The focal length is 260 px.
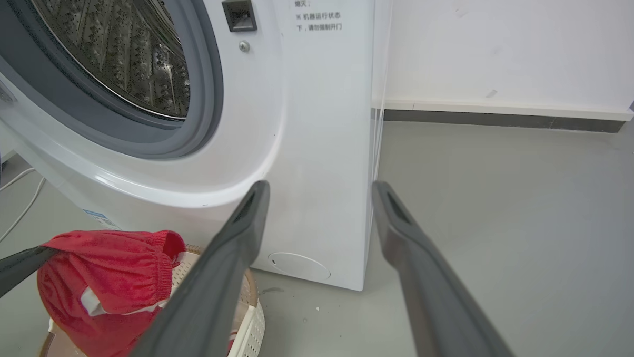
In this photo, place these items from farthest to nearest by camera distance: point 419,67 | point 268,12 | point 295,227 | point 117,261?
point 419,67, point 295,227, point 117,261, point 268,12

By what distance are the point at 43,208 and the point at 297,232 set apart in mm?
933

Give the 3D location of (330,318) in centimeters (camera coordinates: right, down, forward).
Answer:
(2.5, 25.8, 48.0)

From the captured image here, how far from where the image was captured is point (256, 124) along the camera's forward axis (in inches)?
10.26

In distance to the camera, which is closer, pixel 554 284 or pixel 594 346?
pixel 594 346

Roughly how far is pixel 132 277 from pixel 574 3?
37.50 inches

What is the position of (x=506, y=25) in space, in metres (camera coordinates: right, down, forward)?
(0.461, -0.372, 0.601)

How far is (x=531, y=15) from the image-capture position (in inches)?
22.62

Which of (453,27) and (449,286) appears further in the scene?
(453,27)

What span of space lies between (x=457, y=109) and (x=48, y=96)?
909 mm

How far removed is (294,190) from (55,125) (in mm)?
377

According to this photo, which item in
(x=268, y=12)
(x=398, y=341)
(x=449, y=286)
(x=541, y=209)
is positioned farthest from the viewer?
(x=541, y=209)

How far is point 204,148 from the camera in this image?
31.3 cm

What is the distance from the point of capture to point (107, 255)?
0.821ft

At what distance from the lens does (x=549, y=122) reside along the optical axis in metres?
0.732

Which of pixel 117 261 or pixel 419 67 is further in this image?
pixel 419 67

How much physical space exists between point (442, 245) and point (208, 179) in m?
0.477

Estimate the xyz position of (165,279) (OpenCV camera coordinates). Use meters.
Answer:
(-0.164, 0.109, 0.276)

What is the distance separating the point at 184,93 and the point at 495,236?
2.527 feet

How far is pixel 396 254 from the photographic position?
0.085 metres

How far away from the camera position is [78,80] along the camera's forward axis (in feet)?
1.220

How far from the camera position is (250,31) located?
19.3 cm

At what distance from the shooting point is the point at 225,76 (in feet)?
0.755
